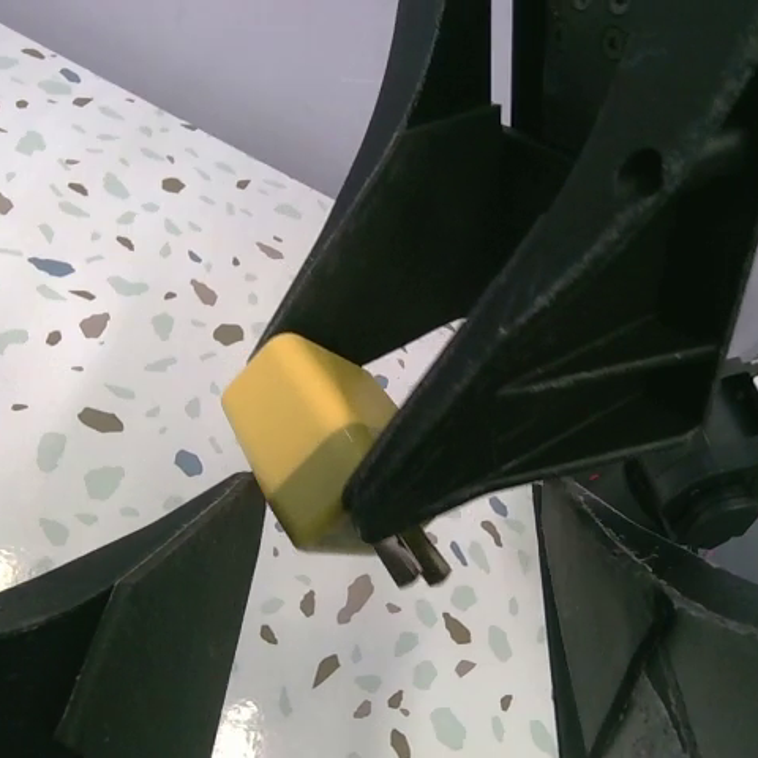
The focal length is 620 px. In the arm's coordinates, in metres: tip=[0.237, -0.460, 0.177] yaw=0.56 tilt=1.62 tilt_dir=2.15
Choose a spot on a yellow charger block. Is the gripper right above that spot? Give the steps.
Yellow charger block: pixel (307, 411)
Going straight down, the gripper lands at: (401, 485)
Offset right in the picture ≈ -0.029 m
Offset up in the picture ≈ -0.001 m
Picture right, in the arm's axes = (cos(yaw), sin(yaw)) = (cos(0.56), sin(0.56)) = (0.847, 0.531)
Picture up, in the arm's axes = (-sin(yaw), cos(yaw)) = (-0.531, 0.847)
Move = offset right · picture right + offset up · picture up = -0.029 · (0.847, 0.531) + (-0.001) · (-0.531, 0.847) = (-0.024, -0.016) m
New position = tip + move = (0.237, -0.460) + (-0.024, -0.016) = (0.213, -0.476) m
Distance to move = √((-0.024)² + (-0.016)²) = 0.029 m
Lined up (within 0.02 m)? 0.029 ≥ 0.02, so no
